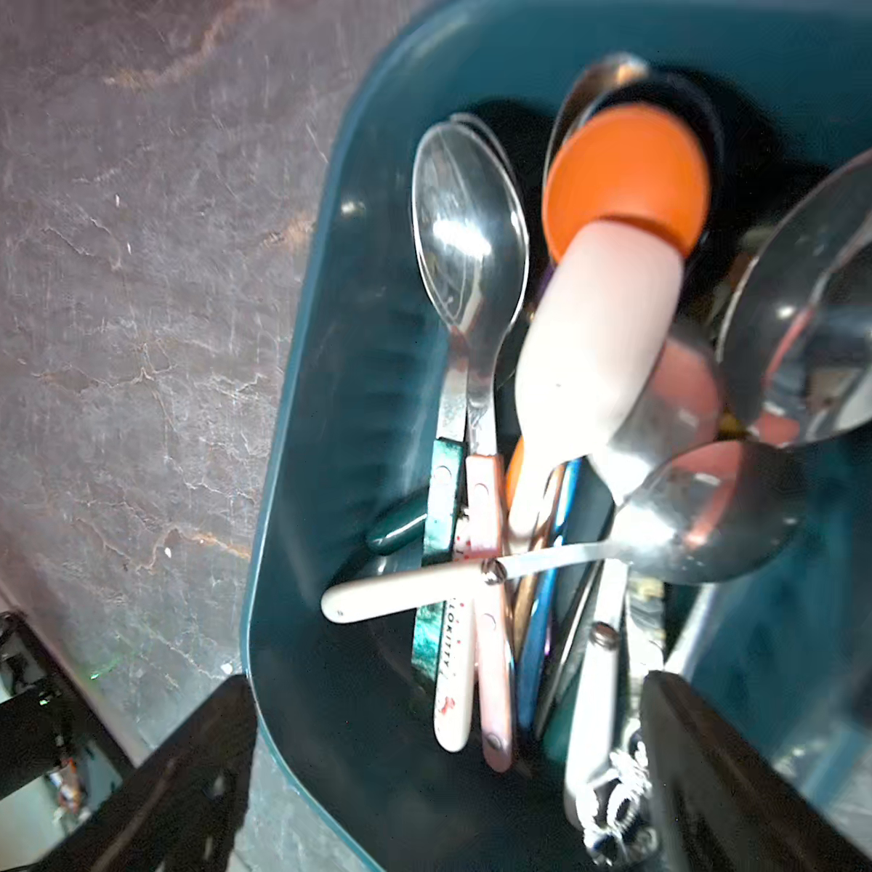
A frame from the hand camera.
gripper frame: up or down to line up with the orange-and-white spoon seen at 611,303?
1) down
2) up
2

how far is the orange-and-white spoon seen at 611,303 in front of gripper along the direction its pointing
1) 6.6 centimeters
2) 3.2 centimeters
1

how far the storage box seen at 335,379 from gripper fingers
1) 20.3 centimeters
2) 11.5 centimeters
2

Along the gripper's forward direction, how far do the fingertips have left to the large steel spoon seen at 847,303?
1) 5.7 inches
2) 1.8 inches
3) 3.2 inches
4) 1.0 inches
2

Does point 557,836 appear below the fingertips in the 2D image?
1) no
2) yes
2

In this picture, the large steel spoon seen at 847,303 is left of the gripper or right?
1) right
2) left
1

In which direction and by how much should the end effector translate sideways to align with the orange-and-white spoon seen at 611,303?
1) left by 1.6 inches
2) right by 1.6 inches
2

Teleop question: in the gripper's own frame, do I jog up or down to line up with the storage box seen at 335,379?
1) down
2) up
2

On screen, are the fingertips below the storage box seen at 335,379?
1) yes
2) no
1

